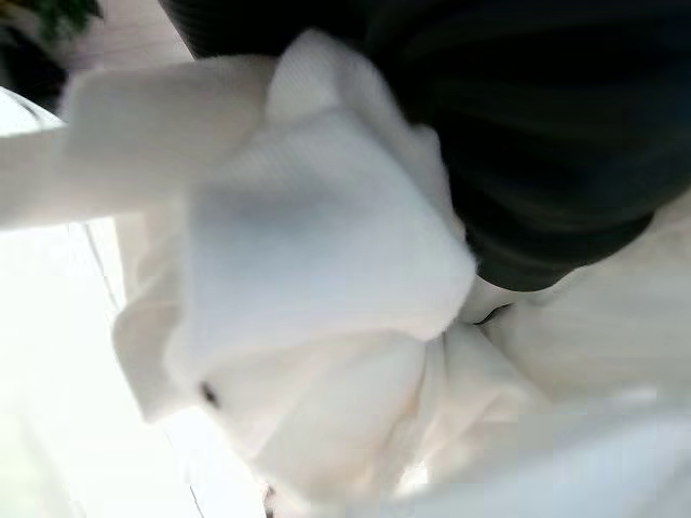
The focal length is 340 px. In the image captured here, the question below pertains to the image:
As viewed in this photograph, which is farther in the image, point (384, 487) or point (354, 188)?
point (384, 487)

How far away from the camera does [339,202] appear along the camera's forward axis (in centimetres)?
5.6

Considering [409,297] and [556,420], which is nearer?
[409,297]

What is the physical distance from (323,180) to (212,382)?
0.042 m

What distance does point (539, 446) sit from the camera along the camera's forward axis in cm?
9.3

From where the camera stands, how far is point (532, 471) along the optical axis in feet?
0.293

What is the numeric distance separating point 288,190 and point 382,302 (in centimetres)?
2.5

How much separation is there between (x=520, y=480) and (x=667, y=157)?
3.19 inches

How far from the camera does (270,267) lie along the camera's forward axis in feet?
0.177

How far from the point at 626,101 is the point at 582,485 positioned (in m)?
0.093

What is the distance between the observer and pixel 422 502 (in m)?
0.089

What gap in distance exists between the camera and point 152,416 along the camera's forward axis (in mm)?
69

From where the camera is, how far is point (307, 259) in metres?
0.055

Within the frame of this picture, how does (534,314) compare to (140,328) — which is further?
(534,314)

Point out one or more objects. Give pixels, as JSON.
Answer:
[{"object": "white cloth", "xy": [325, 325]}]

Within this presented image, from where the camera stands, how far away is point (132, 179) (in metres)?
0.059

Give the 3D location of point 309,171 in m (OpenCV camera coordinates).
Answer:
(-0.007, -0.018, 0.056)

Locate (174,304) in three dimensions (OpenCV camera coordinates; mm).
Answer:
(-34, 5, 64)
